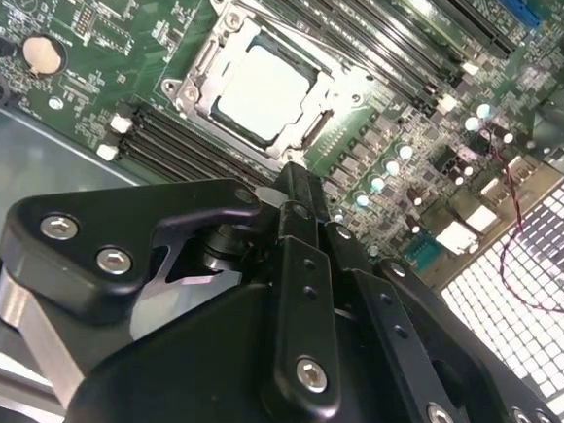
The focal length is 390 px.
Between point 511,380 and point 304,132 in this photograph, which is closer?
point 511,380

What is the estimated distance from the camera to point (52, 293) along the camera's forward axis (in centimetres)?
6.7

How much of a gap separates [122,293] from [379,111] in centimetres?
20.7

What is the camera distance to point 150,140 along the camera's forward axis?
24.0cm

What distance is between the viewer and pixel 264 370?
6.5 centimetres

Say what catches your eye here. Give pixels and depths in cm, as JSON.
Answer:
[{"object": "cpu", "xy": [258, 91], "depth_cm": 22.1}]

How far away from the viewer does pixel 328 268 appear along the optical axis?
95 millimetres

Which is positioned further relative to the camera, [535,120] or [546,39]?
[535,120]

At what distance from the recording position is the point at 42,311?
66 mm

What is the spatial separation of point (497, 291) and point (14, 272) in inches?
9.31

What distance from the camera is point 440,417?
0.066m

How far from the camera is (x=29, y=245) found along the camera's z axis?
64mm

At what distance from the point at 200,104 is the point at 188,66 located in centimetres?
2.3

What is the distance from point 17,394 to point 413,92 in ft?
0.774

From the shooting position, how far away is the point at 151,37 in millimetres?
212

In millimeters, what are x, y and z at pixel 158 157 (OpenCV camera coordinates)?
(-80, -35, 245)

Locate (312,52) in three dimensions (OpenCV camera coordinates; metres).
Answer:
(0.017, -0.090, 0.216)

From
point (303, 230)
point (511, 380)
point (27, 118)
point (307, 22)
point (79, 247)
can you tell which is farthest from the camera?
point (27, 118)
